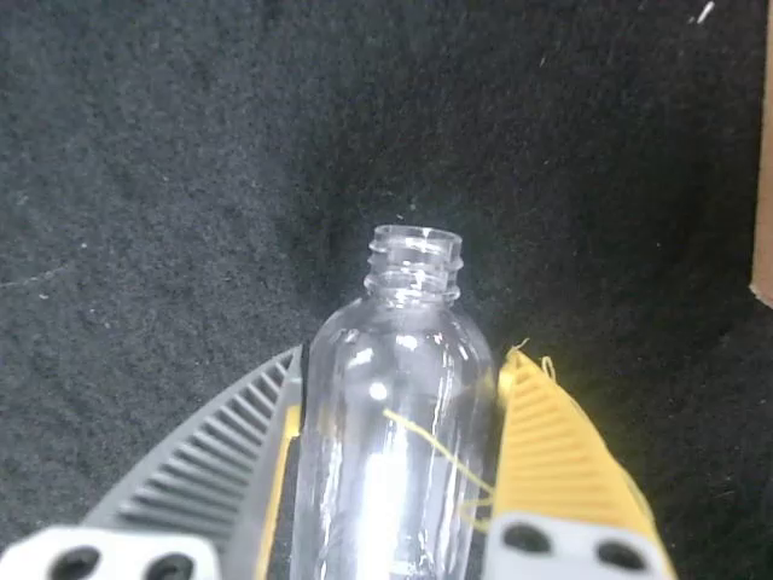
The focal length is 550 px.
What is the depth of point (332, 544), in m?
0.112
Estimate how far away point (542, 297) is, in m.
0.146
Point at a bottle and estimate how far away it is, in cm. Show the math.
Pixel: (379, 494)
Endpoints: (307, 398), (491, 417)
Size in the image = sqrt((491 - 307)^2 + (417 - 398)^2) = 185 px
Actual size: about 4.0 cm
Depth = focal length * actual size / size in the image = 550 * 4.0 / 185 = 11.9 cm
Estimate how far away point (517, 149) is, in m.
0.130
